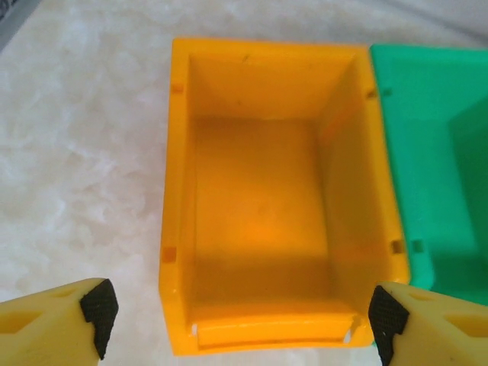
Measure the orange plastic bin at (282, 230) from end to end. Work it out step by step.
Real size: about 18.2 cm
Edges: (284, 44), (284, 347)
Size in the image = 347 - 44 = 303 px
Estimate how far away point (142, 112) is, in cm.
24.5
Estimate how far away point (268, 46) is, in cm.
18.3
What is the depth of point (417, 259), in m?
0.148
